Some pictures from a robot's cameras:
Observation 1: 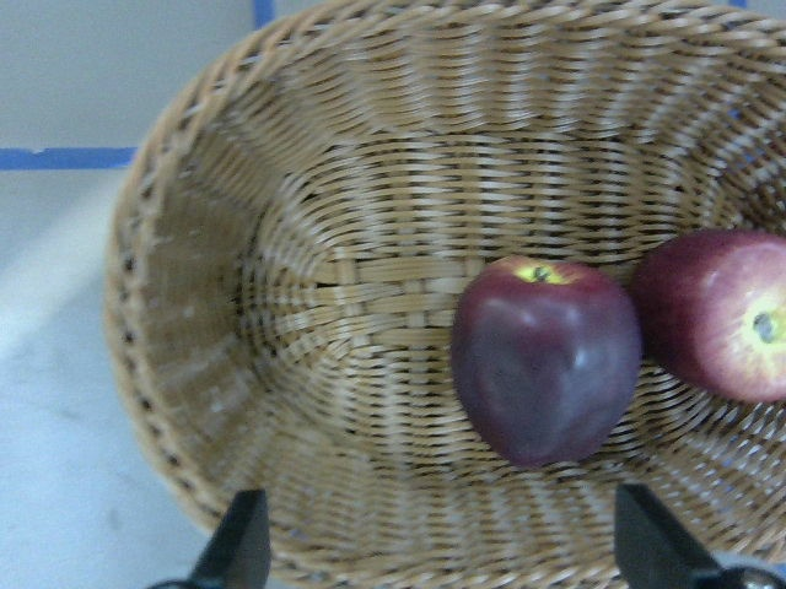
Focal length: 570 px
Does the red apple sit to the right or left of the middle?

right

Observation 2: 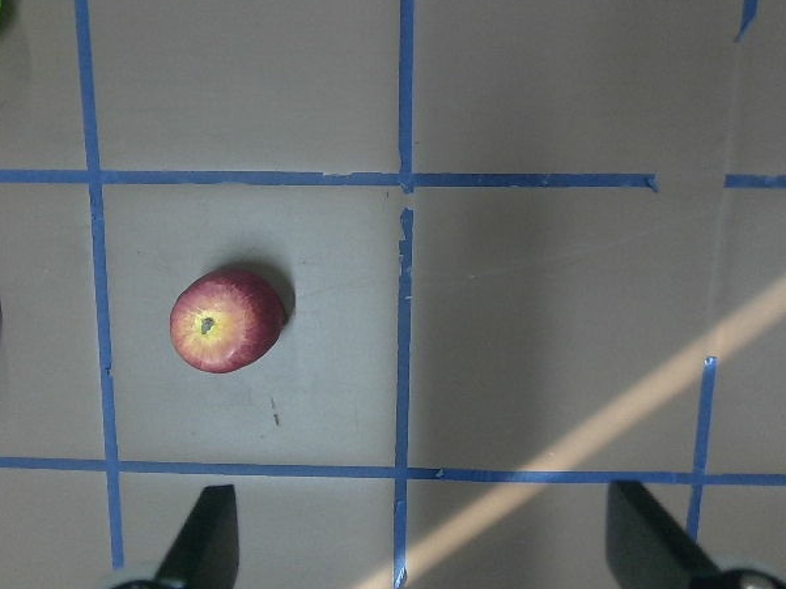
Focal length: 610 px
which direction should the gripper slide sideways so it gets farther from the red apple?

right

